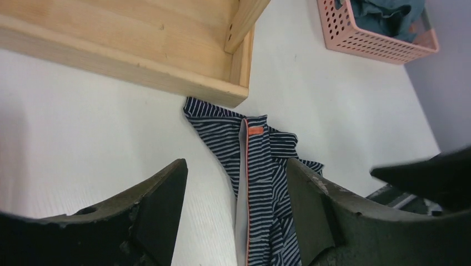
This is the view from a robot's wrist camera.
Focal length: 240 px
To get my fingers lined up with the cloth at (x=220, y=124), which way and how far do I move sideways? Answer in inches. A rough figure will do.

left 1 in

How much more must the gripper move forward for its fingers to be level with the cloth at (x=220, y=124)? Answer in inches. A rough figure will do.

6 in

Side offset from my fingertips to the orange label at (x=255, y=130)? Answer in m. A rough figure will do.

right 0.03 m

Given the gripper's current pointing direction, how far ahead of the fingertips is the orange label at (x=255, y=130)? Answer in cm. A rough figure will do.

15 cm

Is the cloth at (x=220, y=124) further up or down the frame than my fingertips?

up

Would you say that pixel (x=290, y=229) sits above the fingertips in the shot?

no

